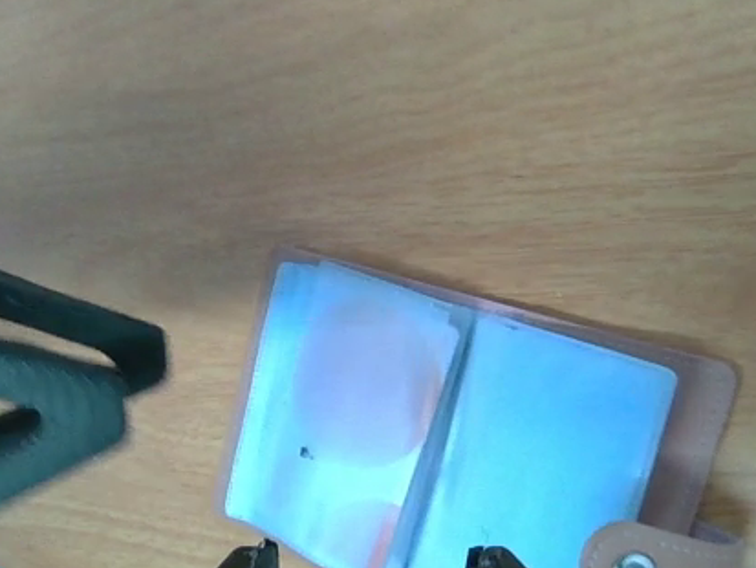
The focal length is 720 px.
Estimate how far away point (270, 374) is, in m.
0.256
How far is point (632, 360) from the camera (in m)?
0.186
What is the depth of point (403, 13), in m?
0.243
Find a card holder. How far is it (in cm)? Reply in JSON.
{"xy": [421, 422], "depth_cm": 22.2}
